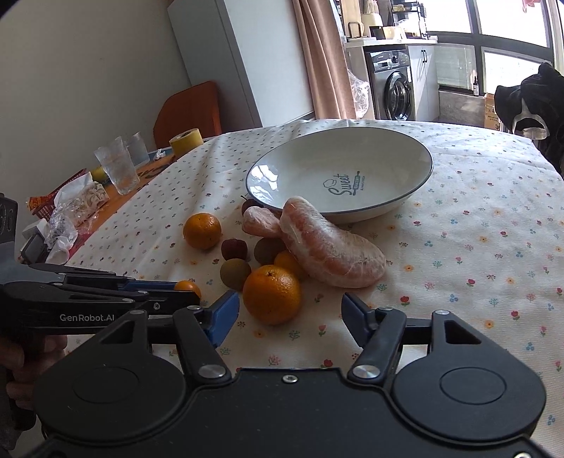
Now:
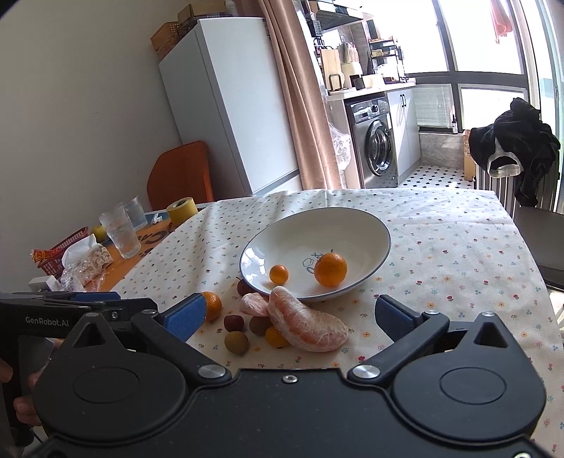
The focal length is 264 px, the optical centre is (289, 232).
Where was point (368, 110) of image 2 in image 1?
[388, 61]
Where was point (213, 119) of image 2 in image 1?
[224, 57]
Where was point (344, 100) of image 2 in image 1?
[363, 48]
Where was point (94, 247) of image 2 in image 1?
[89, 185]
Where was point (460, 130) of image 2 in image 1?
[482, 93]
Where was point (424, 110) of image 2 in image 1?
[445, 69]
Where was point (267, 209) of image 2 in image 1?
[281, 136]
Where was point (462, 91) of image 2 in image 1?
[485, 54]
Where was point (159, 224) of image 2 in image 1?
[162, 160]
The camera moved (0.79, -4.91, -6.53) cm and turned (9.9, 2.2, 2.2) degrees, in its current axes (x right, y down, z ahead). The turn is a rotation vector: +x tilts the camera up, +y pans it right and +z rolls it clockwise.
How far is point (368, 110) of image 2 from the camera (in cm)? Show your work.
Match in image 1: (388, 61)
Lens distortion: too large to triangulate
Depth ≈ 168.4 cm
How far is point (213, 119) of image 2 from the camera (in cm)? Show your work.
Match in image 1: (224, 57)
Lens distortion: too large to triangulate
Depth ≈ 108.9 cm
